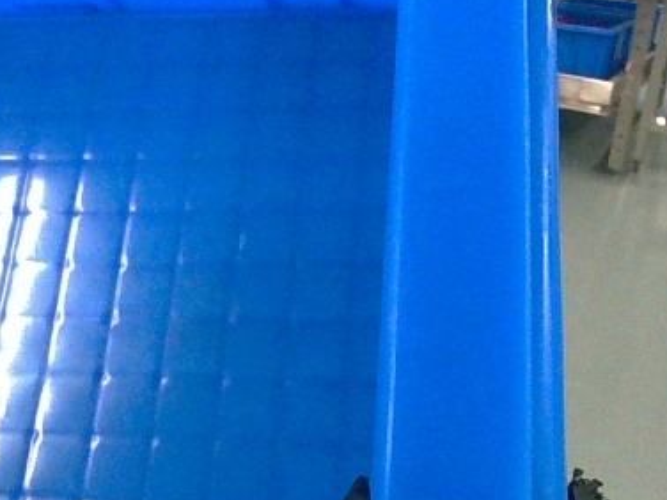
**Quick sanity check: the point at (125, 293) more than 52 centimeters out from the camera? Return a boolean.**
False

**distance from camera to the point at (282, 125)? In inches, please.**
10.6 inches

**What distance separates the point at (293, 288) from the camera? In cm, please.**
24.6 centimeters

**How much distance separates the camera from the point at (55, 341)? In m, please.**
0.252 meters

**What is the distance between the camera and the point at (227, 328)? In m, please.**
0.244 meters

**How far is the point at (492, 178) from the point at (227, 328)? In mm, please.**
174 millimeters

